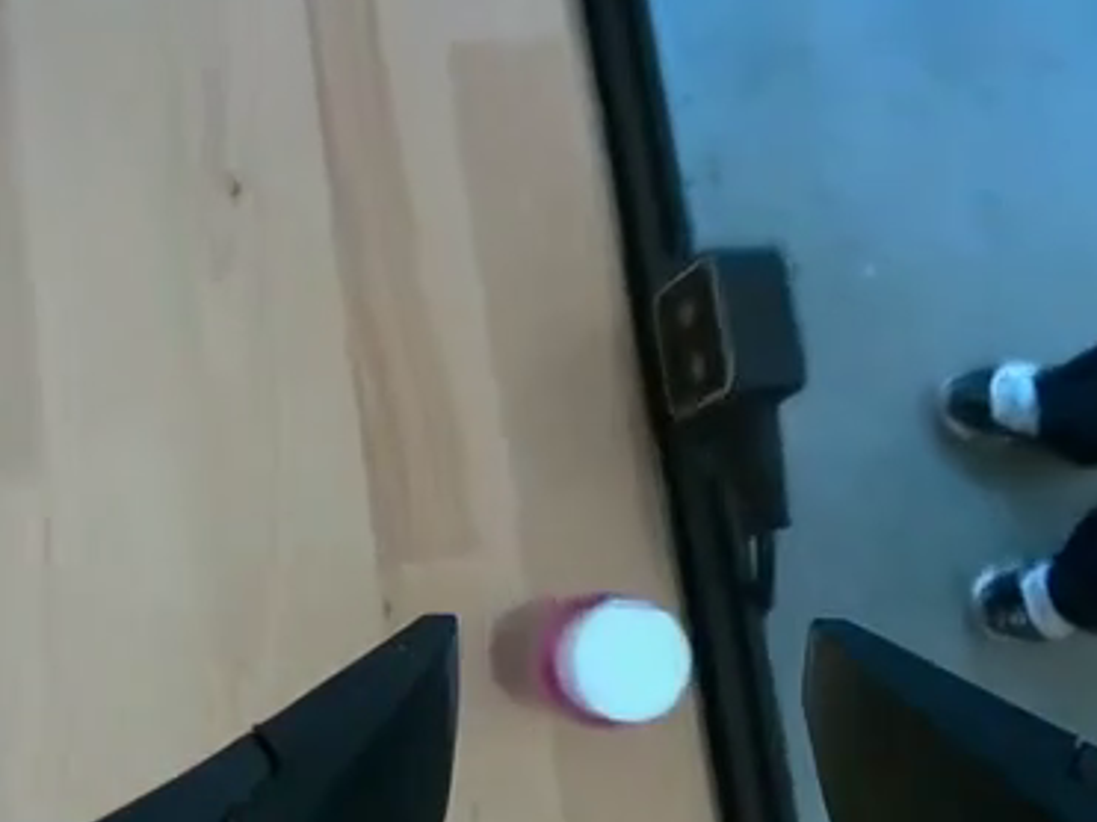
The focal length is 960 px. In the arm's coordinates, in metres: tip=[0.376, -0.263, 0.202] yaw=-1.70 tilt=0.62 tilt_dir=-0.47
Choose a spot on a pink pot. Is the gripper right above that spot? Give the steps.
Pink pot: pixel (598, 660)
Where the gripper would land: (429, 696)
Error right in the image ≈ 0.027 m
Error up in the image ≈ 0.005 m
Image right, in the arm's axes = (cos(yaw), sin(yaw)) = (cos(-1.70), sin(-1.70)) = (-0.129, -0.992)
Image up, in the arm's axes = (-sin(yaw), cos(yaw)) = (0.992, -0.129)
Move = error right × image right + error up × image up = 0.027 × (-0.129, -0.992) + 0.005 × (0.992, -0.129) = (0.001, -0.027) m
Goal = tip + move = (0.376, -0.263) + (0.001, -0.027) = (0.377, -0.290) m
Length of the move = √(0.001² + (-0.027)²) = 0.027 m
Lined up (within 0.02 m)? 0.027 ≥ 0.02, so no
